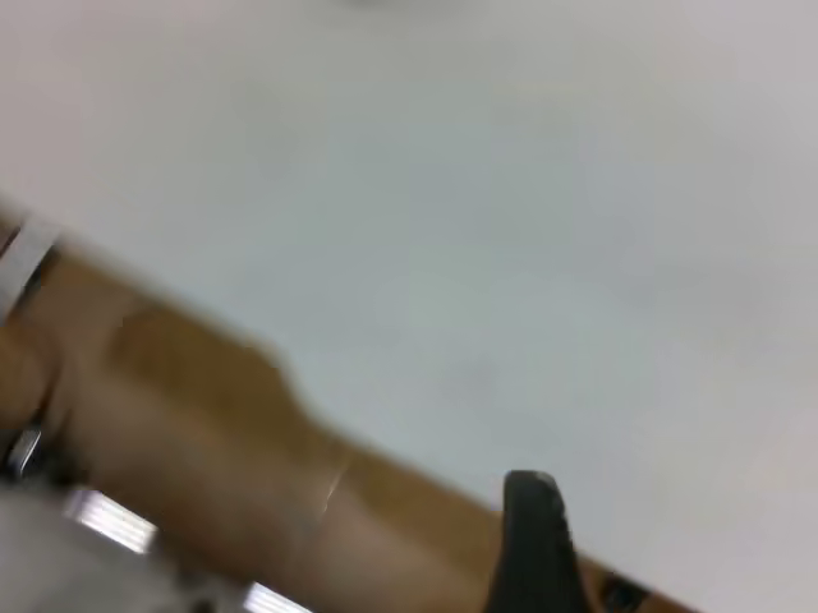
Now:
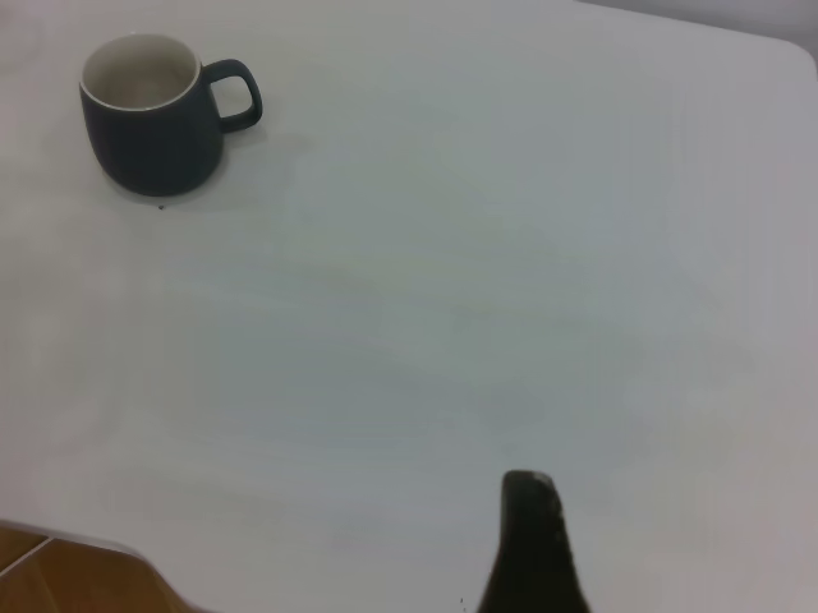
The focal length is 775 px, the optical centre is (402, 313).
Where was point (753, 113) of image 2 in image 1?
out of view
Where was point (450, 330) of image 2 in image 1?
[614, 206]
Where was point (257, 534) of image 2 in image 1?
[383, 361]
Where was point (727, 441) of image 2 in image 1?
out of view
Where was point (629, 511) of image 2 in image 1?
[742, 431]
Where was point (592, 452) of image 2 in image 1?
[724, 366]
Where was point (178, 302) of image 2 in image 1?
[350, 117]
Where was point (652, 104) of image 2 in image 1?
out of view
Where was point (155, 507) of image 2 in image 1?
[298, 313]
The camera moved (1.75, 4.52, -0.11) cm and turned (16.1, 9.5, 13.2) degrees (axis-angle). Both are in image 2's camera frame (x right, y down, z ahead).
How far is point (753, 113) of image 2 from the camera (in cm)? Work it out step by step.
In image 1: out of view, so can't triangulate
Estimated depth ≈ 66.8 cm
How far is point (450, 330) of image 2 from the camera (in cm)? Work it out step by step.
In image 1: (614, 206)
Lens distortion: small
Corrected for the turn = (614, 206) rotated by (-16.1, -9.5, -13.2) degrees = (476, 394)
Parallax in y = 394 - 330 = 64 px
Pixels from centre = 394 - 313 = 81 px
Depth = (focal length · move down - pixels from centre · move ahead) / parallax = (775 · 4.52 - 81 · (-0.11)) / 64 = (3503 - (-8.91)) / 64 = 3511.91 / 64 = 54.9 cm
